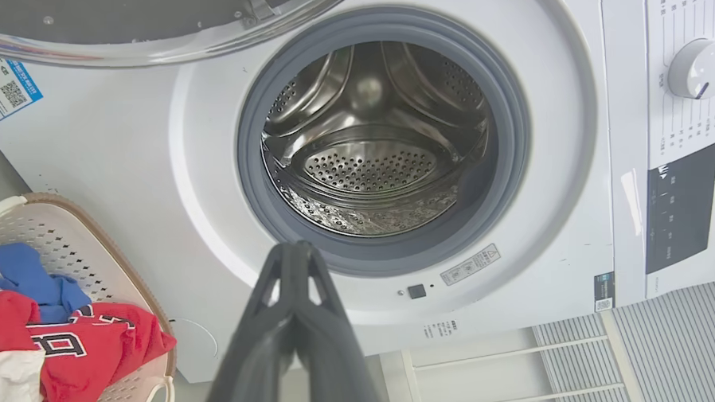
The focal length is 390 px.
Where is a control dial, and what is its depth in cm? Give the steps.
Position in the image: (701, 69)
Opposite edges: (693, 99), (701, 38)
Size in pixels = sqrt((701 - 693)**2 + (99 - 38)**2) = 62 px
Real size ~ 6.0 cm
Distance from the camera = focal length * real size / size in pixels = 390 * 6.0 / 62 = 37.7 cm
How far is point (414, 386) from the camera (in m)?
2.00
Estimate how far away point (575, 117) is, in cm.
41.8
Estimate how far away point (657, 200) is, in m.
0.46
